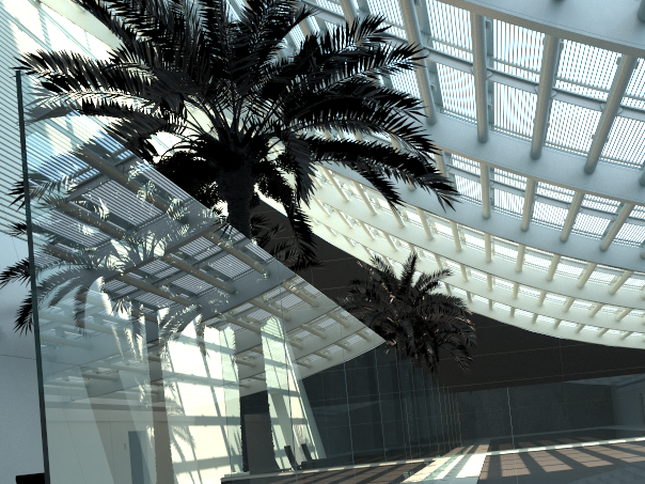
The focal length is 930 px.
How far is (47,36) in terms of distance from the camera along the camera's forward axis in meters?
25.1

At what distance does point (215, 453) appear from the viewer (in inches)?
201

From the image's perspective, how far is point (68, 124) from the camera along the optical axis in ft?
12.8

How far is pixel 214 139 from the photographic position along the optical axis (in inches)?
418

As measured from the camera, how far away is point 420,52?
13557mm

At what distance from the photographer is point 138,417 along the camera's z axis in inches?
162

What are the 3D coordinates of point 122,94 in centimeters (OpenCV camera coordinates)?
(-210, -153, 1042)

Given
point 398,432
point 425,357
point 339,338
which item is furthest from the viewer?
point 425,357

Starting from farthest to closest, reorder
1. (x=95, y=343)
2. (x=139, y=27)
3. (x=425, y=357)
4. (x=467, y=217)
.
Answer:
1. (x=425, y=357)
2. (x=467, y=217)
3. (x=139, y=27)
4. (x=95, y=343)

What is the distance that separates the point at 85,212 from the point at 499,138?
13.1 m

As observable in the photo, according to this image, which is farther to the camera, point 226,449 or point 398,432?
point 398,432

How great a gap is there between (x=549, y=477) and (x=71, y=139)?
673 inches

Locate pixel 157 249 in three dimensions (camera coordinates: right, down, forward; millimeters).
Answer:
(-802, 46, 4694)

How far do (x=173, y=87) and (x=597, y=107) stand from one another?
6466 mm

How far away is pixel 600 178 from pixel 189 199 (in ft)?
39.0

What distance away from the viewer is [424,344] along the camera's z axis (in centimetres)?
3736

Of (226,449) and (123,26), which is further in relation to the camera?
(123,26)

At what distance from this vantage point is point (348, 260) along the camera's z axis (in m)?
41.9

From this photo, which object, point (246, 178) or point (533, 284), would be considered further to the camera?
point (533, 284)

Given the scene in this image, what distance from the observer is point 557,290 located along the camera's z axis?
2754 centimetres

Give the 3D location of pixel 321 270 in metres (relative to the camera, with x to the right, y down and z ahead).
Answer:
(-0.01, 1.32, 42.07)

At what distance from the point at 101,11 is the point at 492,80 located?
541 cm

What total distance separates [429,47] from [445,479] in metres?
11.6
